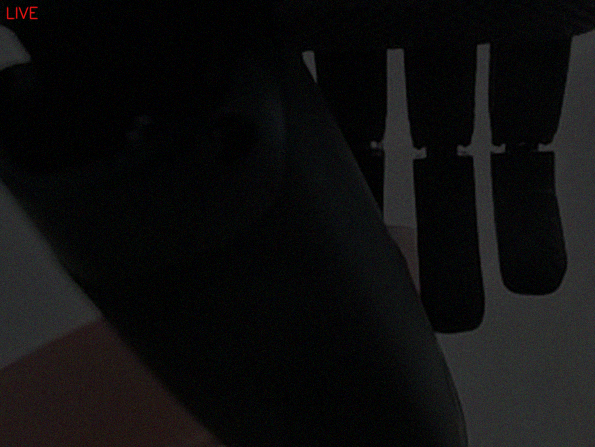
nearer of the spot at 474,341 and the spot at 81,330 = The spot at 81,330.
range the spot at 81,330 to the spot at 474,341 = 18.9 inches.
